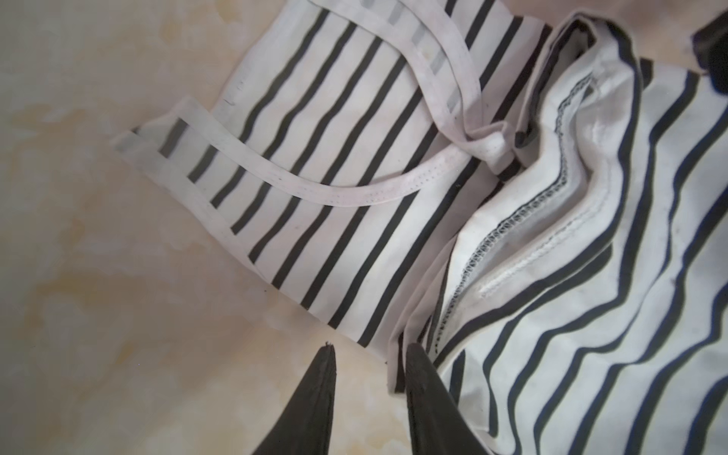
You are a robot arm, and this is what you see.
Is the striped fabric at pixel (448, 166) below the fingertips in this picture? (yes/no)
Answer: No.
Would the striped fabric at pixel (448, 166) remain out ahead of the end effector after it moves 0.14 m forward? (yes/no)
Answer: no
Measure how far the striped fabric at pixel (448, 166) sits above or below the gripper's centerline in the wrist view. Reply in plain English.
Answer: 0.048 m up relative to the gripper axis.
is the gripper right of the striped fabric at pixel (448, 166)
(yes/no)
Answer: no
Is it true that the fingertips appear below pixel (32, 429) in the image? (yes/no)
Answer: No.
